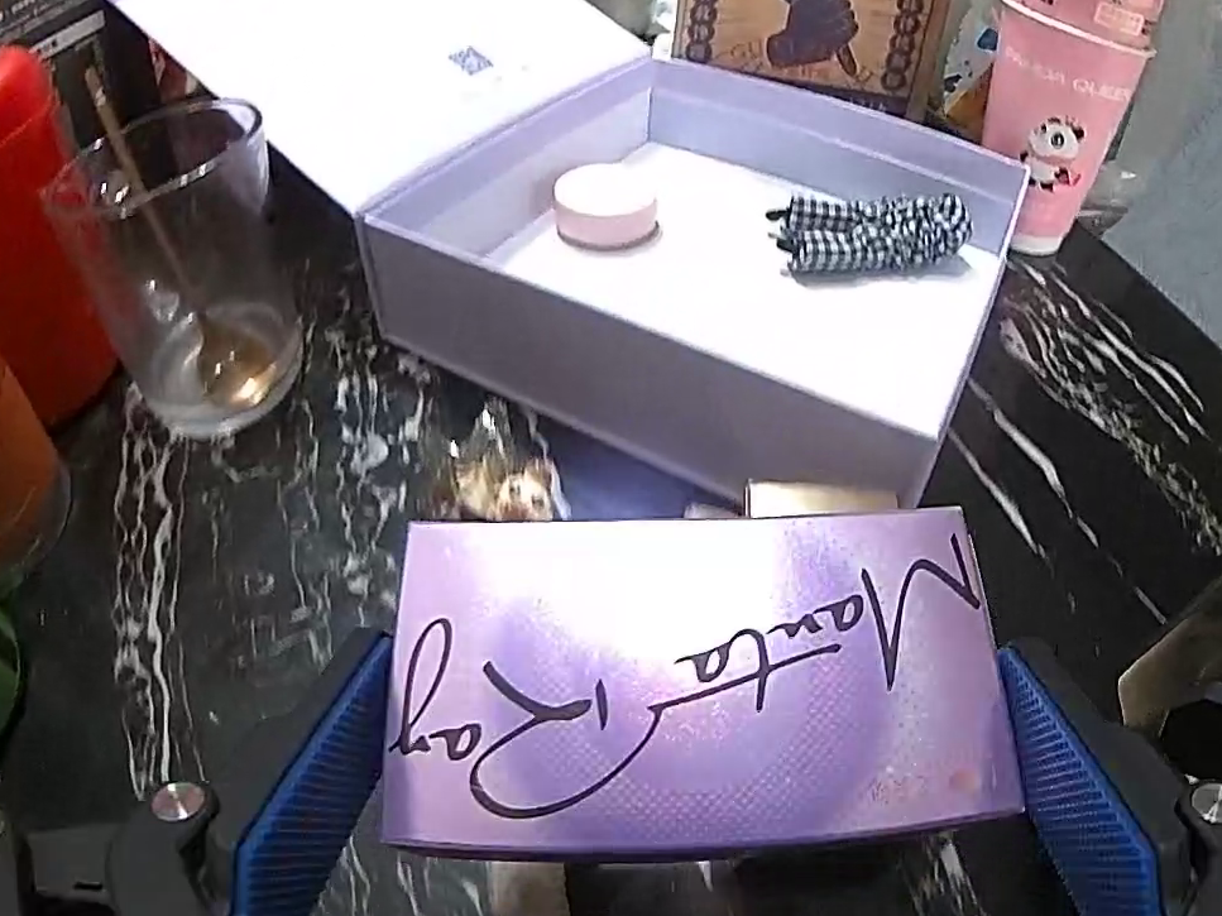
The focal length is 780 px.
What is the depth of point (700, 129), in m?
0.426
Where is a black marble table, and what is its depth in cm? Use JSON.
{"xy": [316, 580], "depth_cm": 22.7}
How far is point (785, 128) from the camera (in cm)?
40.1
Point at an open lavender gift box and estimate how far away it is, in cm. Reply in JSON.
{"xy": [695, 378], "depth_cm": 23.8}
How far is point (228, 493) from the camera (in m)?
0.247
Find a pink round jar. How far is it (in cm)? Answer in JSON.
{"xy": [607, 207], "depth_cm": 34.8}
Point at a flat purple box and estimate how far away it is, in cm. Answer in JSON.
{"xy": [695, 681], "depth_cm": 10.2}
